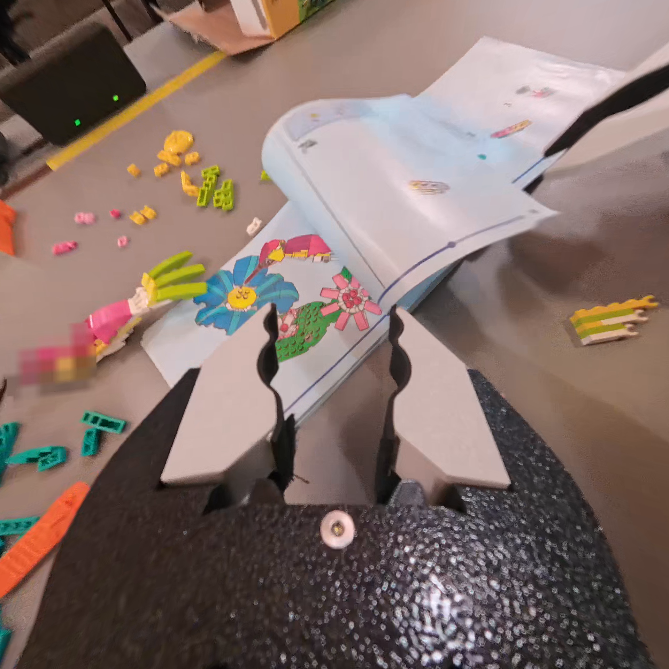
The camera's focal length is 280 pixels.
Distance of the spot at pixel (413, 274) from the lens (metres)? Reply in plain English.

The distance from the camera to the spot at pixel (413, 274) comes out to 0.12 meters.

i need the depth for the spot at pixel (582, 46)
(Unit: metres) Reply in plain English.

Relative to the camera, the spot at pixel (582, 46) sits at a depth of 0.22 meters.

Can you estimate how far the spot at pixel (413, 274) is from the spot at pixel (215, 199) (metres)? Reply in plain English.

The actual distance between the spot at pixel (215, 199) and the spot at pixel (413, 274) is close to 0.20 meters.

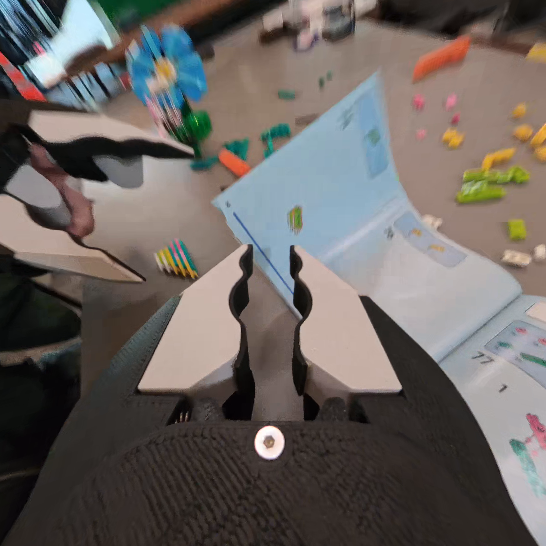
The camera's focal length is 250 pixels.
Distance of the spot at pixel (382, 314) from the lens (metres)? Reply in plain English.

The distance from the camera to the spot at pixel (382, 314) comes out to 0.09 meters.

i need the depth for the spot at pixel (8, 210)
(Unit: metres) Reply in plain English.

Relative to the camera, the spot at pixel (8, 210) sits at a depth of 0.14 meters.

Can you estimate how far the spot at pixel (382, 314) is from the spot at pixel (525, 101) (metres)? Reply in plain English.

The actual distance between the spot at pixel (525, 101) and the spot at pixel (382, 314) is close to 0.34 meters.

